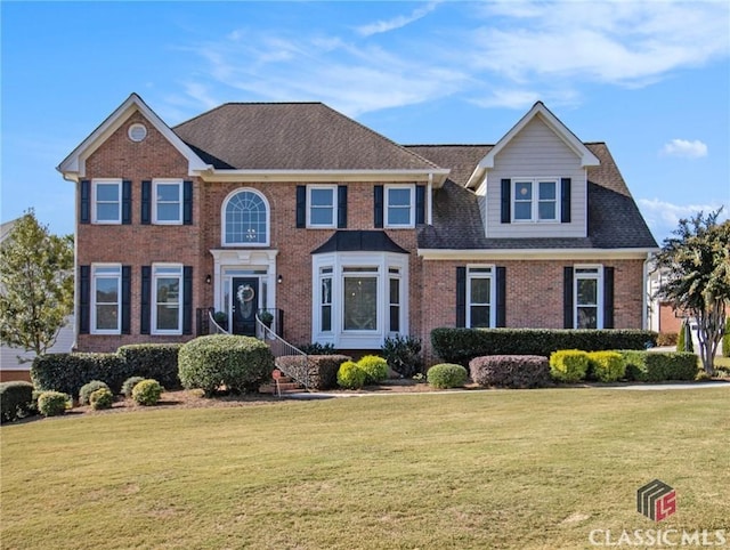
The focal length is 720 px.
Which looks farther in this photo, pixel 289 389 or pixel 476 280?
pixel 476 280

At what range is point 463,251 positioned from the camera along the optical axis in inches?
854

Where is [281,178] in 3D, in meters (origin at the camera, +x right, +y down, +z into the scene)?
(-2.66, -3.06, 22.75)

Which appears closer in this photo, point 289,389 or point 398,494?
point 398,494

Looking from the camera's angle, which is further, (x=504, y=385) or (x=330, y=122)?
(x=330, y=122)

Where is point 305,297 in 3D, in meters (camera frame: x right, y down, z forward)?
(-1.89, 0.70, 22.66)

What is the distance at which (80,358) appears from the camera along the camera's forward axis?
18.4m

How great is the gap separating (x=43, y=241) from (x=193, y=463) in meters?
17.6

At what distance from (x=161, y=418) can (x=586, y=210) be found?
48.0 ft

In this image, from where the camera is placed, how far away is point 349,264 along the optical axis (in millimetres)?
21875

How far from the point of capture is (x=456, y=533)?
7.11 metres

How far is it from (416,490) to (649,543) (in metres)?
2.54

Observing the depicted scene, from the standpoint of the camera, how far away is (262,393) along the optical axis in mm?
16922

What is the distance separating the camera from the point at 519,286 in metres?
21.9

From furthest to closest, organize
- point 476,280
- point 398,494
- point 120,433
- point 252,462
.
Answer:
point 476,280 > point 120,433 > point 252,462 > point 398,494

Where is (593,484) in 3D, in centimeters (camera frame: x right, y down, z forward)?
(260, 238, 813)

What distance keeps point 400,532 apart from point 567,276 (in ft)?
52.4

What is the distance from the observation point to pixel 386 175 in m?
22.5

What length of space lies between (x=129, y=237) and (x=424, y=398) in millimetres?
11620

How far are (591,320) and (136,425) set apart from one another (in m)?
14.0

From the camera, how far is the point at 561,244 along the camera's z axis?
71.5ft

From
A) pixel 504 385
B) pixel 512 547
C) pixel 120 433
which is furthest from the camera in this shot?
pixel 504 385

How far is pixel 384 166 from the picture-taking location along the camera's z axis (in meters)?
22.6
